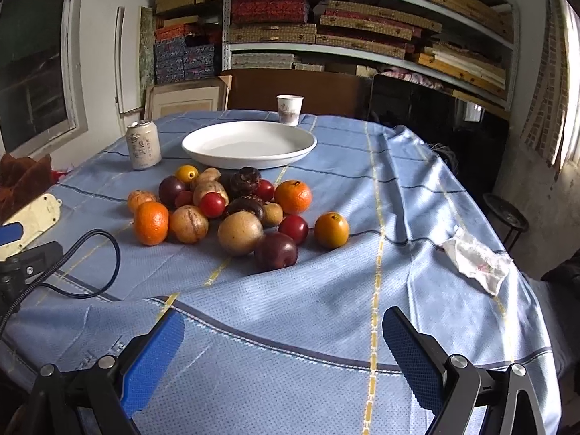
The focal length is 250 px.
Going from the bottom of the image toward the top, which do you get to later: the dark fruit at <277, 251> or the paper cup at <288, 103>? the paper cup
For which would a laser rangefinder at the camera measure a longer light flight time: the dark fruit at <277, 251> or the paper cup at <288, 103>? the paper cup
